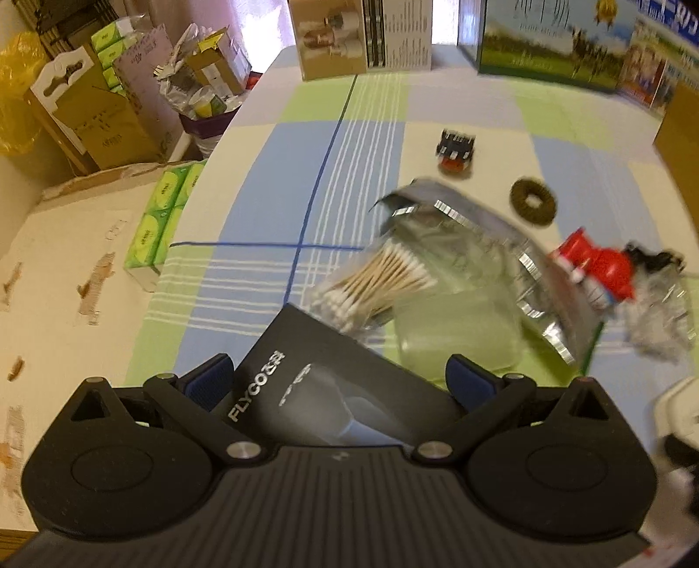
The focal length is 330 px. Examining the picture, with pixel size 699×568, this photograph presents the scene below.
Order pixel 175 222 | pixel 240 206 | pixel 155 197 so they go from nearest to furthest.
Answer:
pixel 240 206, pixel 175 222, pixel 155 197

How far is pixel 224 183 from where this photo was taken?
0.990 ft

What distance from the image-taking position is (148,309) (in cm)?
23.8

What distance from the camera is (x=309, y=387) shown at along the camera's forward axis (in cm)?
15.2

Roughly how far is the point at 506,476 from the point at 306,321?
13.3 cm

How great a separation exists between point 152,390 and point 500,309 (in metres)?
0.206

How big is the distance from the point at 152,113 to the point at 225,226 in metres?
0.819

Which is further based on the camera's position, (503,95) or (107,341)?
(107,341)

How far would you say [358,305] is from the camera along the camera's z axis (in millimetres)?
198

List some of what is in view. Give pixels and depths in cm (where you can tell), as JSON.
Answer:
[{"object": "toy car", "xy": [457, 149], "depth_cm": 25.9}, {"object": "black FLYCO box", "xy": [332, 393], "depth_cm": 14.9}, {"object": "silver foil pouch", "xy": [481, 245], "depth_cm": 18.5}, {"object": "checked tablecloth", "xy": [271, 210], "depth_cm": 27.5}, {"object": "brown ring", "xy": [533, 201]}]

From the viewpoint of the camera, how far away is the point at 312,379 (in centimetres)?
15.4

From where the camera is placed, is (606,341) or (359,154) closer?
(606,341)

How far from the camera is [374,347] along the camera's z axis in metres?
0.206

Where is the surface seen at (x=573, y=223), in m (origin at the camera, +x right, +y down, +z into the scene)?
(0.207, -0.050, 0.234)

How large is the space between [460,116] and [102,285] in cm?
77.9

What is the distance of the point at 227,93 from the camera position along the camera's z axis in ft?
2.600

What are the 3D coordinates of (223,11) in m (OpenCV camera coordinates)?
(-0.497, -1.135, 0.964)

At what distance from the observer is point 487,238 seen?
17.3 cm
